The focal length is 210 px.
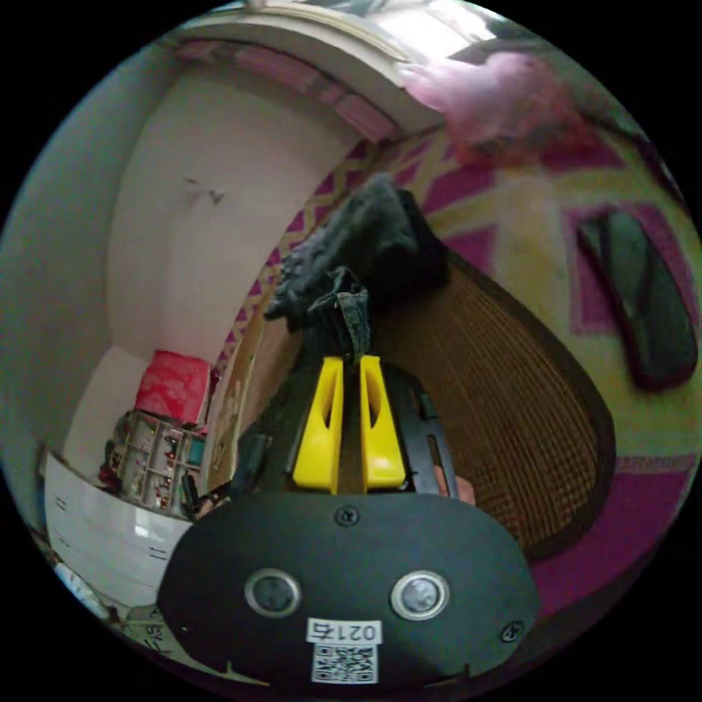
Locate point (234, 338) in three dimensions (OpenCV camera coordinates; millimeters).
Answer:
(-1602, -250, 2572)

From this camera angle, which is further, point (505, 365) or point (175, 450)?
point (175, 450)

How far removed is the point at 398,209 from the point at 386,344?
236mm

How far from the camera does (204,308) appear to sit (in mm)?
2203

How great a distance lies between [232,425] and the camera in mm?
984

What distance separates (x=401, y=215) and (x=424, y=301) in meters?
0.15

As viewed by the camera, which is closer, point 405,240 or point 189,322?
point 405,240

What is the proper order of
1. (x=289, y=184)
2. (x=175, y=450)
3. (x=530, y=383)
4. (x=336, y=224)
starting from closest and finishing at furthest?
(x=530, y=383), (x=336, y=224), (x=289, y=184), (x=175, y=450)

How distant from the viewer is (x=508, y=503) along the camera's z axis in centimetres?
14.0

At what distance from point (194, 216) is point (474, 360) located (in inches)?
101.23

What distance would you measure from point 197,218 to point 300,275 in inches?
83.80

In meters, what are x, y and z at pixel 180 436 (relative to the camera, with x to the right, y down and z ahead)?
(-2.527, 1.157, 2.339)

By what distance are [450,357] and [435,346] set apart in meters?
0.03

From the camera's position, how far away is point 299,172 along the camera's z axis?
140.0 cm

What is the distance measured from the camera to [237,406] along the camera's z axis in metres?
1.04

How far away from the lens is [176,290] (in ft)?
6.40

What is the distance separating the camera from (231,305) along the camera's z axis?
2241 millimetres

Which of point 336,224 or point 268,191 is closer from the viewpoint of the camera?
point 336,224

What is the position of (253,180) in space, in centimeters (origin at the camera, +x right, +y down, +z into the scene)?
(-90.9, -162.1, 137.4)

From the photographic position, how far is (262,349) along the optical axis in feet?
3.87

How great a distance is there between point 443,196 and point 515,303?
0.43 metres

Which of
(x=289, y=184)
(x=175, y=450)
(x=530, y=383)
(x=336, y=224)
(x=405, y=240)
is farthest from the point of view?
(x=175, y=450)

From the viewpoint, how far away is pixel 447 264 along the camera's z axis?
335 mm
